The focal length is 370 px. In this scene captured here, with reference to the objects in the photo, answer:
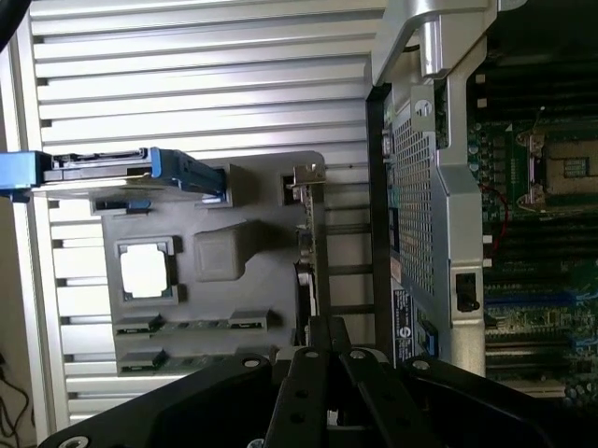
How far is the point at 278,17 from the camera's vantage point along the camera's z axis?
0.343 meters

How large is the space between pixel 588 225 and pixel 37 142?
52.8cm

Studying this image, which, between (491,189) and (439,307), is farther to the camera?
(491,189)

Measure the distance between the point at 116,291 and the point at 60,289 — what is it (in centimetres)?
6.5

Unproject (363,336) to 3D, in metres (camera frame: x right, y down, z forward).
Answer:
(0.064, 0.106, 0.359)

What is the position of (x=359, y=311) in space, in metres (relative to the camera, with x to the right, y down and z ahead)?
(0.060, 0.081, 0.360)

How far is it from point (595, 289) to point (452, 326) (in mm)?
236

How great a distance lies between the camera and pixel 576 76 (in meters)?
0.315

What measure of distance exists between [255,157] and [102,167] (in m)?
0.166

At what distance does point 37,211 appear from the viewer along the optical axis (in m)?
0.369

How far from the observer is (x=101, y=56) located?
1.172 ft

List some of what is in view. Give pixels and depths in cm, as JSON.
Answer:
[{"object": "gpu", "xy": [307, 243], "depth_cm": 28.5}, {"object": "processor chip", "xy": [145, 271], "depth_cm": 34.8}, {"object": "slatted aluminium table", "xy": [188, 76], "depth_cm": 35.4}, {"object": "motherboard", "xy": [542, 187], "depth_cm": 32.1}, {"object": "open computer case", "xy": [420, 206], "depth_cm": 23.2}, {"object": "grey parts holder", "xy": [244, 299], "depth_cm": 35.9}]

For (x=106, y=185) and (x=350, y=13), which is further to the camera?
(x=350, y=13)

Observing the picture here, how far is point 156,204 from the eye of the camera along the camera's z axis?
359 millimetres

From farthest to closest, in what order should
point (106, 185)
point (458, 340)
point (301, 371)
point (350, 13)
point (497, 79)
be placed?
point (350, 13) → point (497, 79) → point (106, 185) → point (458, 340) → point (301, 371)

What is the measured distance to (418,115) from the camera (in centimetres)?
19.4

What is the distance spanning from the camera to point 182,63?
13.89 inches

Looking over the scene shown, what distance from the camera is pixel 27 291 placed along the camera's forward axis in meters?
0.375
